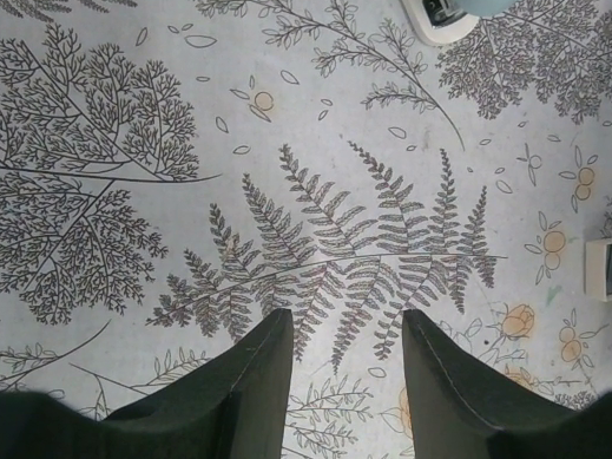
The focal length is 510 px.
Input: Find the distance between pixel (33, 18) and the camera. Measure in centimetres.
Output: It's 19.0 cm away.
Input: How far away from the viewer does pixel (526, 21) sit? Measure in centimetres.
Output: I'd estimate 22.8 cm.
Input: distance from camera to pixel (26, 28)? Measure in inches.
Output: Approximately 7.5 in.
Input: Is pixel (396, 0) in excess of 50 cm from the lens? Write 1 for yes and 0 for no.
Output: 0
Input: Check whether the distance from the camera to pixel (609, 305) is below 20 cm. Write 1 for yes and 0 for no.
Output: 0
